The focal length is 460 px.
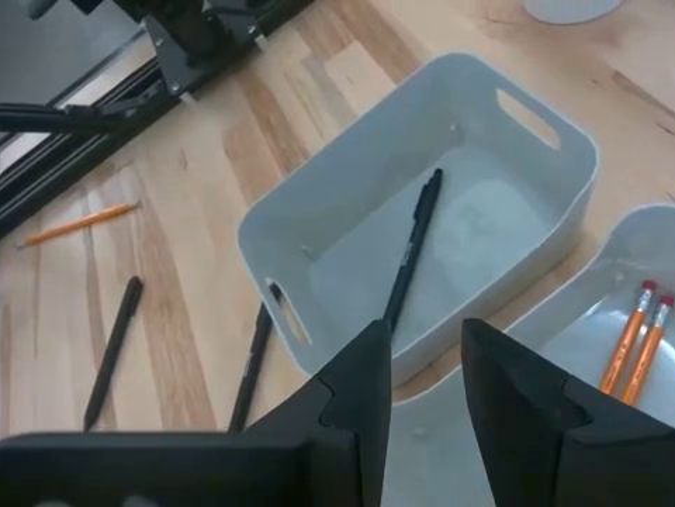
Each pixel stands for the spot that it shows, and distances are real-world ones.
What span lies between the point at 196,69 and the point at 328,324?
14.10 inches

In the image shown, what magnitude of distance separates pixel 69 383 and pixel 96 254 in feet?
0.448

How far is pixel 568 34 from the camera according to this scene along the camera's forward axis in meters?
0.351

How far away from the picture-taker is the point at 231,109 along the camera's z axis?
0.510 m

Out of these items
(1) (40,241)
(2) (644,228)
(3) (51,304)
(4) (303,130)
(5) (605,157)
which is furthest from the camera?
(1) (40,241)

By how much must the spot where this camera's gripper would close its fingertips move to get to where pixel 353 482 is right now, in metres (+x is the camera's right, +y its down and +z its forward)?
(-0.019, 0.009, -0.051)

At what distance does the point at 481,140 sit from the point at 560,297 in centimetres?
15.1

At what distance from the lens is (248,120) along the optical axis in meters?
0.489

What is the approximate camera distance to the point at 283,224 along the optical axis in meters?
0.327

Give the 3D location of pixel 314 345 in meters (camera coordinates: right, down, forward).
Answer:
(-0.013, 0.056, 0.282)

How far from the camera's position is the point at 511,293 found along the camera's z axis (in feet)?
0.878

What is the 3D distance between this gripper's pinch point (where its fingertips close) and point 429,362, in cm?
19.2

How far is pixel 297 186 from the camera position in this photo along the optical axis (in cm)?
31.3

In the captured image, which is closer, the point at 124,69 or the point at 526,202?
the point at 526,202

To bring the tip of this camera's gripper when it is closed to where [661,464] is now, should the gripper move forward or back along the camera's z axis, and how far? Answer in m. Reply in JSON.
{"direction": "back", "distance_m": 0.070}

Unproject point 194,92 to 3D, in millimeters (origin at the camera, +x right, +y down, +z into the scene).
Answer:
(-165, -188, 551)

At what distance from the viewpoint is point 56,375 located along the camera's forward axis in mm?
456

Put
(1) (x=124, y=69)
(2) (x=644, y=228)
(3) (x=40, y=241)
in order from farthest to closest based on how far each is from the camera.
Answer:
(1) (x=124, y=69) → (3) (x=40, y=241) → (2) (x=644, y=228)

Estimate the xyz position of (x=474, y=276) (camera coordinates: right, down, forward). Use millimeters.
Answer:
(93, 16, 301)

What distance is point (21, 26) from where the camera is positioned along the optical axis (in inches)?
131.95

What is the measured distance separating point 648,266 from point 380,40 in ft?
1.093

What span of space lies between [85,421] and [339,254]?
26.2 cm

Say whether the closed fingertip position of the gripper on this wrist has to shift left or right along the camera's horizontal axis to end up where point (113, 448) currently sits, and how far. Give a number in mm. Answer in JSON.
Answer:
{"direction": "left", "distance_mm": 39}

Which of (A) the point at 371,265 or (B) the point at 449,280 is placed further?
(A) the point at 371,265

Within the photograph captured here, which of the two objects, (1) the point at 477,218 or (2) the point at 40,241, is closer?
(1) the point at 477,218

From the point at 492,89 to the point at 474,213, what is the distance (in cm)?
8.5

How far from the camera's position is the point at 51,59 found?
2913mm
